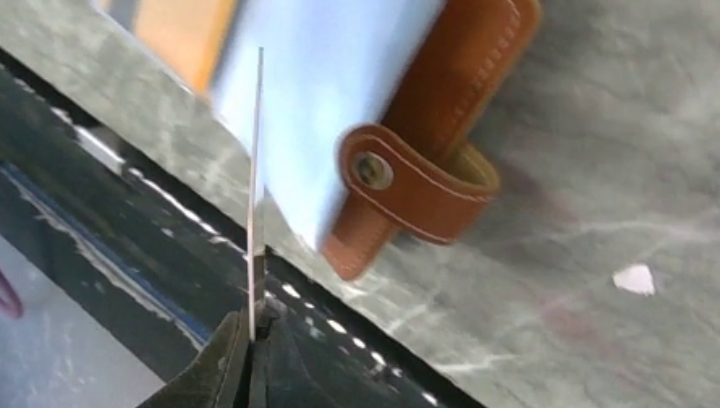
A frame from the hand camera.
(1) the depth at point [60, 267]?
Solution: ~365 mm
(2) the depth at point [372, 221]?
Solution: ~200 mm
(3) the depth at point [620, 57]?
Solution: ~165 mm
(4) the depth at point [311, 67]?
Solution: ~188 mm
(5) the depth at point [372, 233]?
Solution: ~205 mm
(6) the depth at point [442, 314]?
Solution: ~228 mm
